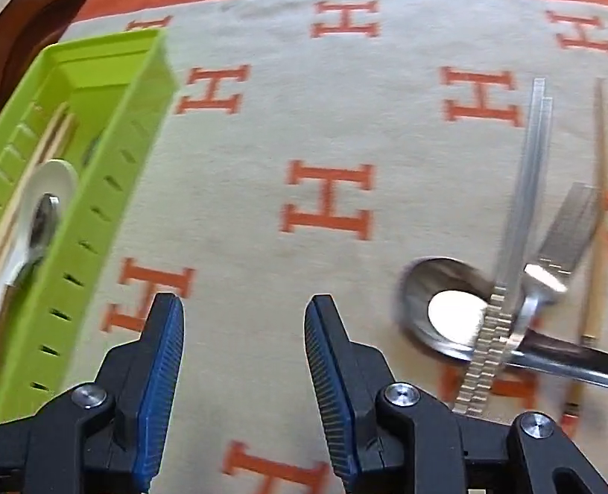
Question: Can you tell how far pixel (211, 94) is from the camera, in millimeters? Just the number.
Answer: 289

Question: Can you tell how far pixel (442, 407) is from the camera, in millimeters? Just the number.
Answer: 77

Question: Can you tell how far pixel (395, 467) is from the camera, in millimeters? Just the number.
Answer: 69

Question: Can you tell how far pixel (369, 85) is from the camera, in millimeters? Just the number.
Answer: 265

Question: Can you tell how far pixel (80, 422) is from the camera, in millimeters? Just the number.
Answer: 68

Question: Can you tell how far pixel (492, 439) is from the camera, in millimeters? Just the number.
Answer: 75

